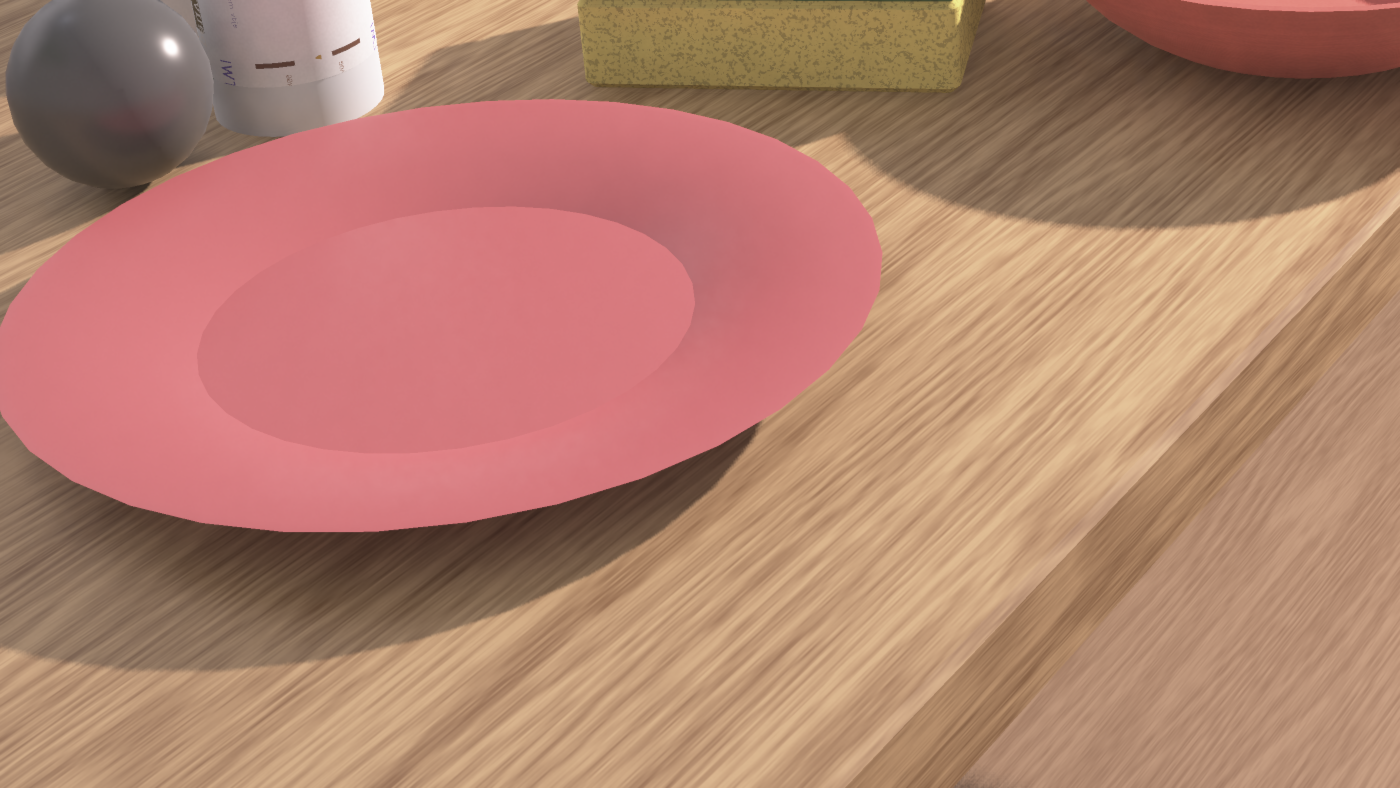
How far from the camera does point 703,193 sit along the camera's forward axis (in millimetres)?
536

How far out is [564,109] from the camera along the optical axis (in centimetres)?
57.7

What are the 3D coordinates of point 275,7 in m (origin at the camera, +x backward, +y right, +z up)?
(-0.592, -0.116, 0.106)

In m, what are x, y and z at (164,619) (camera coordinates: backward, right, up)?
(-0.418, -0.103, -0.043)

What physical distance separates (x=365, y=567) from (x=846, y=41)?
9.44 inches

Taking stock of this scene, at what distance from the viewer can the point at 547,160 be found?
0.560 meters

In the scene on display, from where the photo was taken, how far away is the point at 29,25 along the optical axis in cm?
56.6

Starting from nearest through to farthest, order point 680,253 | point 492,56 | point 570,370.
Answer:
1. point 570,370
2. point 680,253
3. point 492,56

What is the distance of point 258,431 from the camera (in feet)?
1.532

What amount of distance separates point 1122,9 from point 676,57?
12.4cm

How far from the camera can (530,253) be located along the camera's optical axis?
1.735 feet

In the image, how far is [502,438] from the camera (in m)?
0.457

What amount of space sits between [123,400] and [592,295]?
110mm

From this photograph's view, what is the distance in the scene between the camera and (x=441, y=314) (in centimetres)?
50.6

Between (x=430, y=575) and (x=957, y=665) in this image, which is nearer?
(x=957, y=665)

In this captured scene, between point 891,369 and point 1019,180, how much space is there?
0.098m

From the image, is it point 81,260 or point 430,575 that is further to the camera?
point 81,260
